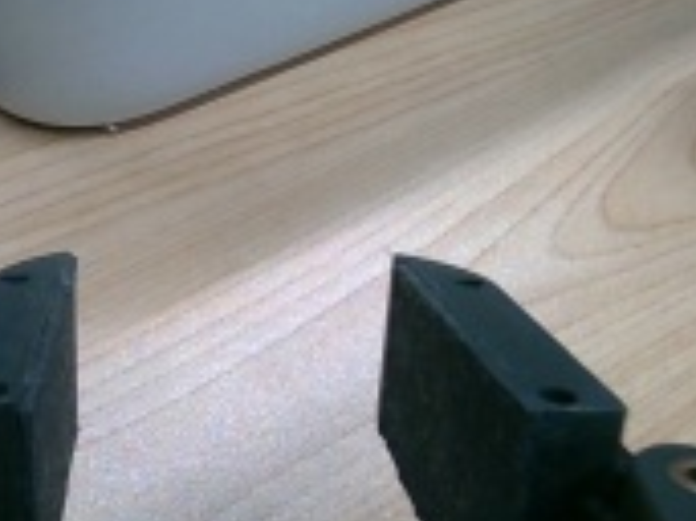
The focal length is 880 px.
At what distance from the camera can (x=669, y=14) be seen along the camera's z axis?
0.810 ft

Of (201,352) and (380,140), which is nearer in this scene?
(201,352)

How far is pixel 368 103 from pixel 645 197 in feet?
0.193

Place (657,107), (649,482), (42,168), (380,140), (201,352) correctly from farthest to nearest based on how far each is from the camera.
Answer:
(657,107) → (380,140) → (42,168) → (201,352) → (649,482)

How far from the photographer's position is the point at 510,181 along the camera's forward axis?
0.629 feet

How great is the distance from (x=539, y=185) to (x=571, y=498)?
12.2cm

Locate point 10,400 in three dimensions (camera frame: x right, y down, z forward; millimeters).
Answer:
(-27, 12, 68)

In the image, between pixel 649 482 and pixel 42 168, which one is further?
pixel 42 168

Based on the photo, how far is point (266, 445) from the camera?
138 millimetres

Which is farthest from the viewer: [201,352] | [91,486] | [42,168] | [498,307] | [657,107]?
[657,107]

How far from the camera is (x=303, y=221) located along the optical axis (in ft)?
0.565

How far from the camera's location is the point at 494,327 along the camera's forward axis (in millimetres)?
89

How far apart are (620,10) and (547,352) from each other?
0.182 metres

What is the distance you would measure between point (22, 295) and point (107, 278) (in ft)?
0.223

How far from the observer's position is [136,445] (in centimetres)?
13.2

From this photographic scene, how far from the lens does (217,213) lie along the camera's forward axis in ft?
0.553

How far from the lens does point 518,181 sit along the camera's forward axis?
19.2cm

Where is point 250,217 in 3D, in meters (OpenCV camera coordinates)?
(-0.019, -0.008, 0.170)

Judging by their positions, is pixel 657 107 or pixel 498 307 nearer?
pixel 498 307

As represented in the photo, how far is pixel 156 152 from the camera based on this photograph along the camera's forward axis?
0.579 feet

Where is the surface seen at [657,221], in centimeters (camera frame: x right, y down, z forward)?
(5.9, -0.7, 19.2)

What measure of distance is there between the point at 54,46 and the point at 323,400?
0.081 meters
